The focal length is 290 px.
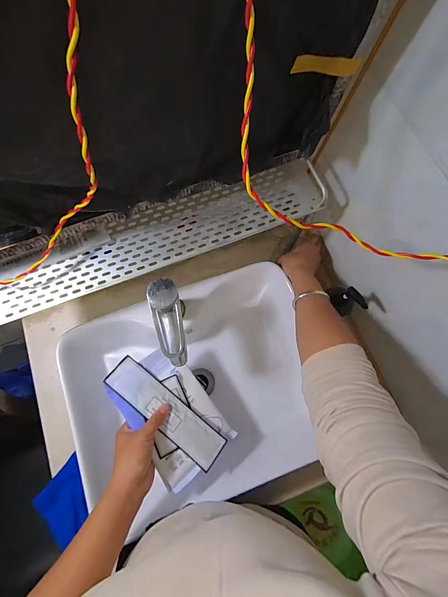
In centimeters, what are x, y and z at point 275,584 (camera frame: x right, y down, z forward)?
(3.3, 19.1, 21.3)

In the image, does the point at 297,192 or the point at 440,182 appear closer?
the point at 440,182

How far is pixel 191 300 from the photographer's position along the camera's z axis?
566 millimetres

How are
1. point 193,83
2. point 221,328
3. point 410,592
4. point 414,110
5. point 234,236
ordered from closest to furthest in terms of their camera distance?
point 410,592
point 193,83
point 414,110
point 234,236
point 221,328

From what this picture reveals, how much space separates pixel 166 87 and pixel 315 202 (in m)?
0.298

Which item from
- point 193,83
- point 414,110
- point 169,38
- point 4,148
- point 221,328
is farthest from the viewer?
point 221,328

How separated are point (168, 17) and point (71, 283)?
0.355 metres

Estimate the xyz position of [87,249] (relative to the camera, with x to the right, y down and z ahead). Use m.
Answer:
(-0.220, -0.080, 0.449)

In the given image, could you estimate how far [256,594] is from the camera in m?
0.211

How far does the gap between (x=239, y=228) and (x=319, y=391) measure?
10.67 inches

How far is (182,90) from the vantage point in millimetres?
332

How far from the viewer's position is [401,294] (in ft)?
1.673

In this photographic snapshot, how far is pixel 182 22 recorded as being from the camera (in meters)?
0.285

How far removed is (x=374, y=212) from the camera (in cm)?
48.8

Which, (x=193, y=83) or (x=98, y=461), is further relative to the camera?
(x=98, y=461)

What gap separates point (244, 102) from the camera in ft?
0.802

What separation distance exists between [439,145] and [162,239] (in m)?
0.380

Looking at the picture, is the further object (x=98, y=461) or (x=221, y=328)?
(x=221, y=328)

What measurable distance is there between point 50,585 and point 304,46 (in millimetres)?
661

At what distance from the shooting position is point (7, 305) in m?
0.416

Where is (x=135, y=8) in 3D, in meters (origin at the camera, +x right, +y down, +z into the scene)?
(-0.085, -0.278, 0.258)

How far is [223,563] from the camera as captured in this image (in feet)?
0.773

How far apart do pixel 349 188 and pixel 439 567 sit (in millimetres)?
490
